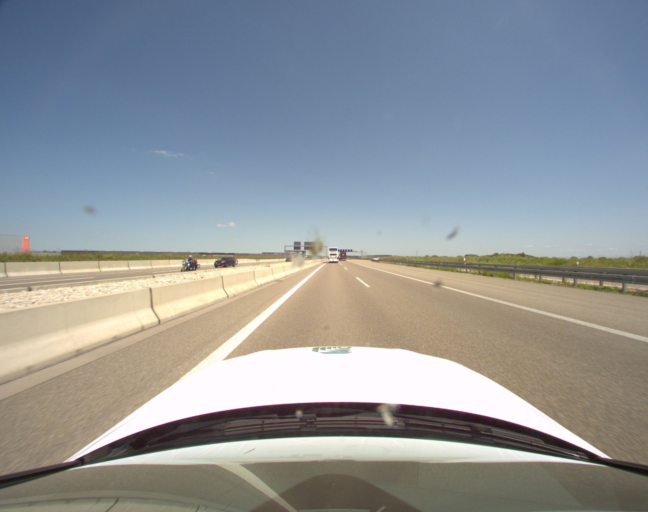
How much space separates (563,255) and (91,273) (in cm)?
5304

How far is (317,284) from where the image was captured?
13694 mm

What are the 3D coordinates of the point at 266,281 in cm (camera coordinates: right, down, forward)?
(-364, 158, 1421)

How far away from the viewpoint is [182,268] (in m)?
36.0

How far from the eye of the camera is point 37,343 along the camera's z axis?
3455 mm

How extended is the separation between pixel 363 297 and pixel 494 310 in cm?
396

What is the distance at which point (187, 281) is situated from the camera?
8018 millimetres

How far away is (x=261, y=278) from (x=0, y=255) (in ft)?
84.1

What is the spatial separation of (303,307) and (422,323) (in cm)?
348

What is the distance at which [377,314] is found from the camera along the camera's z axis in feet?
20.8

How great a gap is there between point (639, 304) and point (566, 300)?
165cm

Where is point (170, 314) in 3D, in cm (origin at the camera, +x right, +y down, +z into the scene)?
(-395, 147, 608)

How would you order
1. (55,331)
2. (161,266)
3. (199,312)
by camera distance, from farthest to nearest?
(161,266), (199,312), (55,331)

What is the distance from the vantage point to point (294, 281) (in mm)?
15523

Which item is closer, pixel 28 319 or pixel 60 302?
pixel 28 319

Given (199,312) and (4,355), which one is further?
(199,312)

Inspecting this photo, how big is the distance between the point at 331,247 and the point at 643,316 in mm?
55741

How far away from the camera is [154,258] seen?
37784 millimetres

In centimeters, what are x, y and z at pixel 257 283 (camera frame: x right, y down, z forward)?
(-372, 147, 1267)

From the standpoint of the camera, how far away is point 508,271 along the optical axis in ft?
53.5

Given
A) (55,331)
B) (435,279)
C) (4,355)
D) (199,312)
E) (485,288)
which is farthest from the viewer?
(435,279)

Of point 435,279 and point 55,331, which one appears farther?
point 435,279

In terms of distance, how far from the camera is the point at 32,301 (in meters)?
4.26
